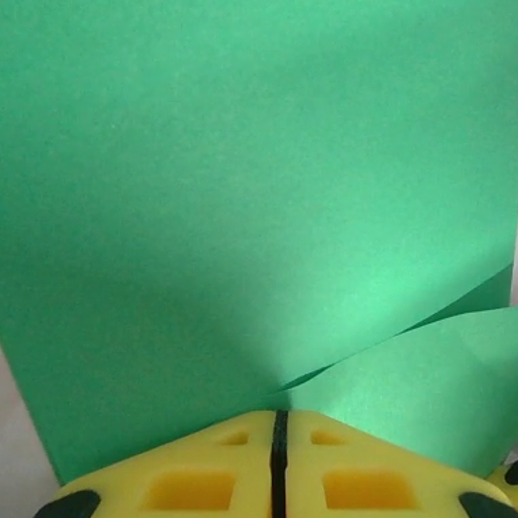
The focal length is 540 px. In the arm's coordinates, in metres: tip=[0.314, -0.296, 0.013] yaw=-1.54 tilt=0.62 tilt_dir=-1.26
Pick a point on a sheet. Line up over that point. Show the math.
Sheet: pixel (215, 155)
Spot straight below the gripper: (276, 434)
Error right in the picture ≈ -0.011 m
Error up in the picture ≈ 0.050 m
Picture right, in the arm's axes = (cos(yaw), sin(yaw)) = (cos(-1.54), sin(-1.54)) = (0.031, -1.000)
Picture up, in the arm's axes = (-sin(yaw), cos(yaw)) = (1.000, 0.031)
Move = error right × picture right + error up × picture up = -0.011 × (0.031, -1.000) + 0.050 × (1.000, 0.031) = (0.050, 0.013) m
Goal = tip + move = (0.314, -0.296) + (0.050, 0.013) = (0.364, -0.283) m
Length of the move = √(0.050² + 0.013²) = 0.052 m
Lined up before the move (within 0.02 m)? 0.052 ≥ 0.02, so no
